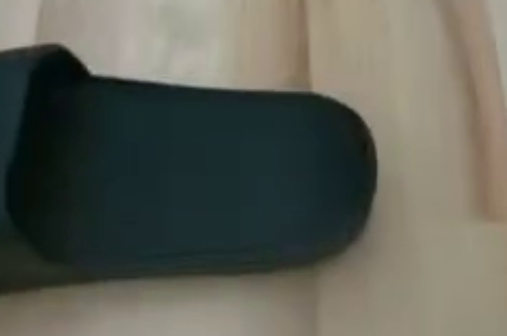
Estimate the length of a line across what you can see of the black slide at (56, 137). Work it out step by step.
Physical size ~ 9.4 cm
Edge pixels: (48, 45), (69, 282)
Apparent size = sqrt((69 - 48)**2 + (282 - 45)**2) = 238 px
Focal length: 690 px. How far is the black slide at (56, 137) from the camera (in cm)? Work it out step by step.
Distance from the camera = focal length * physical size / apparent size = 690 * 9.4 / 238 = 27.3 cm
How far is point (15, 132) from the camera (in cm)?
24.5
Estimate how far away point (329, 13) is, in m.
0.35
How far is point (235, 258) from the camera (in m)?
0.27
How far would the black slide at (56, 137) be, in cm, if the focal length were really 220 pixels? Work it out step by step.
Distance from the camera = focal length * physical size / apparent size = 220 * 9.4 / 238 = 8.7 cm
